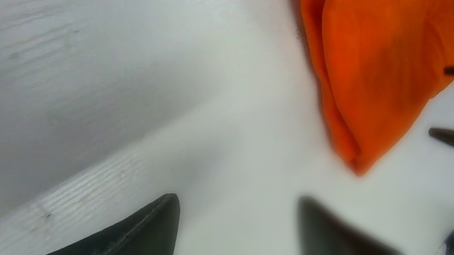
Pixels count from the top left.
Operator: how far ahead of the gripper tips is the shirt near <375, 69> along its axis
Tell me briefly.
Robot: Something like 142 mm.
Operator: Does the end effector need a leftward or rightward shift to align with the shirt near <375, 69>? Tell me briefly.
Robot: Right, that's it.
